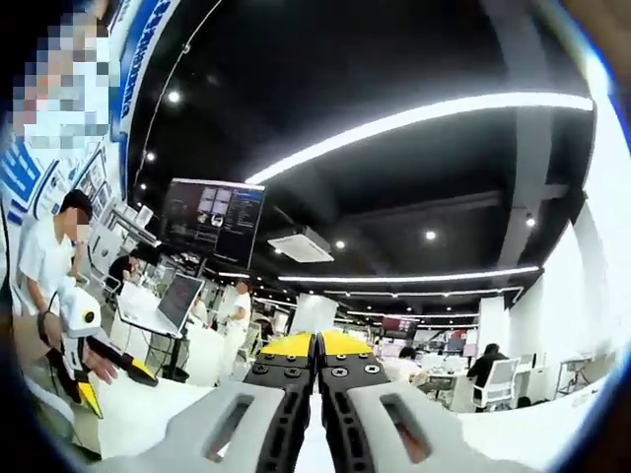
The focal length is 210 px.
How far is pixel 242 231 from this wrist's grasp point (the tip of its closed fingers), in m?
0.780

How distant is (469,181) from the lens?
77.39 inches

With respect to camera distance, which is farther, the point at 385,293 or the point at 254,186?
the point at 385,293

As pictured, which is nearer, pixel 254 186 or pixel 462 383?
pixel 254 186

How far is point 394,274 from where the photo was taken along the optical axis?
4347mm

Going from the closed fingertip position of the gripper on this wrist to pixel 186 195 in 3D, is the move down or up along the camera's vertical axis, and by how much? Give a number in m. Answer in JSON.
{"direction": "up", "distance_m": 0.279}

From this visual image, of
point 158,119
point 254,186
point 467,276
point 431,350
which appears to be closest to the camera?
point 254,186

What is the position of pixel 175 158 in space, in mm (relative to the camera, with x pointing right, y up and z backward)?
(-2447, 1419, -2794)

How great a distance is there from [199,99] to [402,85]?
228.9 cm

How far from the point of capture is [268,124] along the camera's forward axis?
2103 mm

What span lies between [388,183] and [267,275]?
14.753 feet

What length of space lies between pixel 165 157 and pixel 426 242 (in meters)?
4.866

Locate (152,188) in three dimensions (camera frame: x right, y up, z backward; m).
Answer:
(-3.931, 1.229, -3.736)

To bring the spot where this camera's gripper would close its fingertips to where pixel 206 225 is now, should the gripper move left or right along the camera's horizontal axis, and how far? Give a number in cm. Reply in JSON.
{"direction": "left", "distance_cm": 50.8}

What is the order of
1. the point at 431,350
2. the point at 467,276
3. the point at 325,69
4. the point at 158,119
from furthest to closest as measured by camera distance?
the point at 431,350
the point at 467,276
the point at 158,119
the point at 325,69

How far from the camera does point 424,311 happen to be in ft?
18.771

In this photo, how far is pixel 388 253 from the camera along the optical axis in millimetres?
3719

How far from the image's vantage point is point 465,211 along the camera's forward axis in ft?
7.707

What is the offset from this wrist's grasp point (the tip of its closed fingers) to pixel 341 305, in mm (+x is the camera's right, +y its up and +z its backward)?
(766, -1946, -5886)

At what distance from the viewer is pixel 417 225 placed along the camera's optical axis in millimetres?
2886

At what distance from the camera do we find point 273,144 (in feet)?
7.699

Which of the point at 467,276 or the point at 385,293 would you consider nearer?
the point at 467,276

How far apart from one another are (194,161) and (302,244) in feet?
7.736

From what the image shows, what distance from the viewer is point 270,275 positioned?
5954 mm

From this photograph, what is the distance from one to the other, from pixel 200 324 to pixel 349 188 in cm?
257.7

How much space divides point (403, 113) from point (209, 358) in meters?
2.868

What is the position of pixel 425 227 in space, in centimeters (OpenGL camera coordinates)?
(168.6, 19.4, -288.0)
